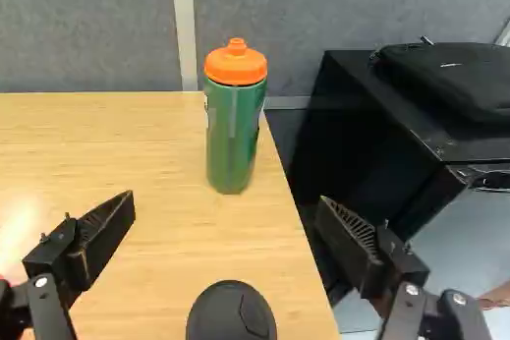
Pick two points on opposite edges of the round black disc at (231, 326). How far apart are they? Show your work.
Physical size ≈ 9.3 cm
Opposite edges: (186, 326), (275, 326)
Apparent size = 275 - 186 = 89 px
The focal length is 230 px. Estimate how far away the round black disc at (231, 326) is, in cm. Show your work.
Depth = focal length * physical size / apparent size = 230 * 9.3 / 89 = 24.0 cm
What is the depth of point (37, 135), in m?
0.468
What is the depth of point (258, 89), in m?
0.264
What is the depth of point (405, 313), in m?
0.092
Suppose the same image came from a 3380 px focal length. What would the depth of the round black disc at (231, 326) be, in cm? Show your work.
Depth = focal length * physical size / apparent size = 3380 * 9.3 / 89 = 353.2 cm
